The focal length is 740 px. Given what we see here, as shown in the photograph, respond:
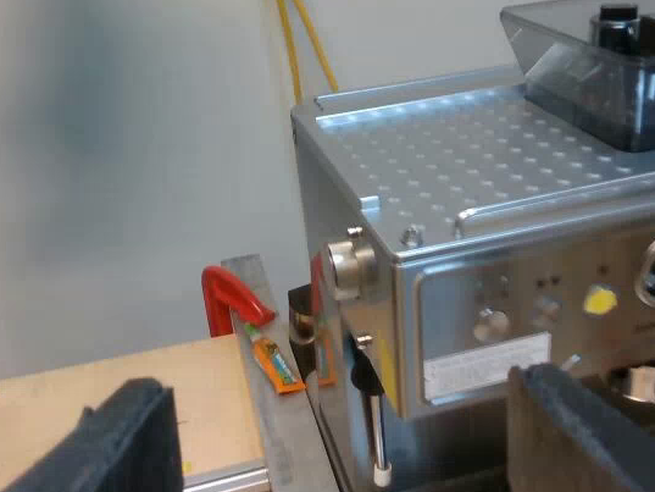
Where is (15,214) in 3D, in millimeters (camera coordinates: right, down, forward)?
(-532, -54, 1272)

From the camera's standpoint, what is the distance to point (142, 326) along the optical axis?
1415 mm

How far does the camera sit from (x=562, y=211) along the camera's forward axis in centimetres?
36.4

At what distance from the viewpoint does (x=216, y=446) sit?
706 millimetres

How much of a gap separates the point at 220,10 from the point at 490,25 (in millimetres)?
473

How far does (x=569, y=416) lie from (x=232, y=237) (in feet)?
4.241

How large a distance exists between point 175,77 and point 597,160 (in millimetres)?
934

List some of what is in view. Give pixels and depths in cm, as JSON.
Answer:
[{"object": "steel espresso machine", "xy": [503, 193], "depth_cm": 39.3}, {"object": "red clamp", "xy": [233, 303], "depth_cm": 81.6}]

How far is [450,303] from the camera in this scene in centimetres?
36.0

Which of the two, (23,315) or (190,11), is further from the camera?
(23,315)

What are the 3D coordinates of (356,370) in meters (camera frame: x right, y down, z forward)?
(0.020, 0.084, 0.497)

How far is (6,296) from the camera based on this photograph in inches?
52.49

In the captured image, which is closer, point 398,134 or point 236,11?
point 398,134

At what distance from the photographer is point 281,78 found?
4.162 ft

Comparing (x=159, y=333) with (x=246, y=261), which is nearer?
(x=246, y=261)

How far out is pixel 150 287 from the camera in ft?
4.541

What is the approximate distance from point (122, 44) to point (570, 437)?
3.940 ft

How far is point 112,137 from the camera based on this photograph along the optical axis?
49.23 inches
